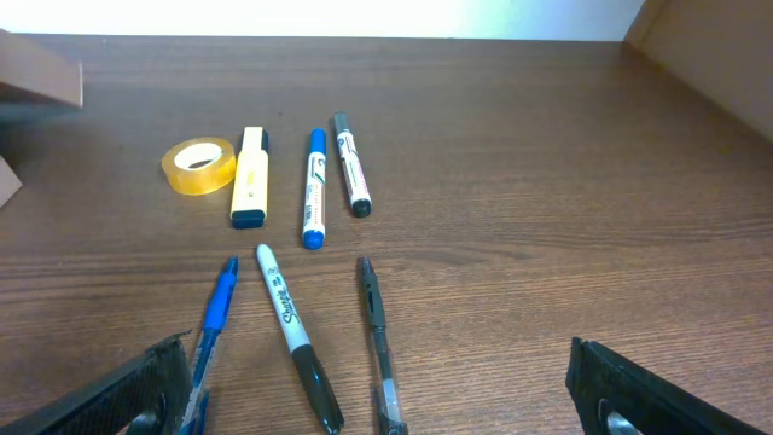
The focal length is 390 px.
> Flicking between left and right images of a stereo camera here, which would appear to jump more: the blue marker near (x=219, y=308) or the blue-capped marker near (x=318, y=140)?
the blue marker
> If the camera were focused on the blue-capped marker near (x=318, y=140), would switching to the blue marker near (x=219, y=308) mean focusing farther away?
no
